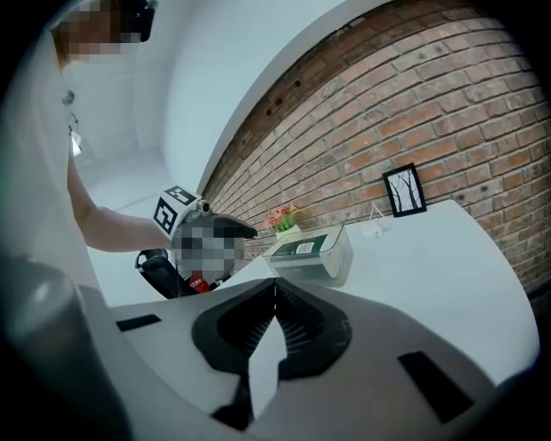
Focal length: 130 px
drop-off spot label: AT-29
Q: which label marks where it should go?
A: AT-29
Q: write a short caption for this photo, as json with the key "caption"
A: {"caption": "gripper's view of a white table beside a brick wall"}
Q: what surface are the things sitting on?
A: a white tabletop
Q: What is the depth value of the point at [300, 247] in cm?
A: 30.2 cm.
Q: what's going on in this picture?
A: a fisheye view past a dark gripper shows a white table with a clear box, a flower pot and a framed picture by a brick wall, with a person holding a device with black-and-white markers on the left.
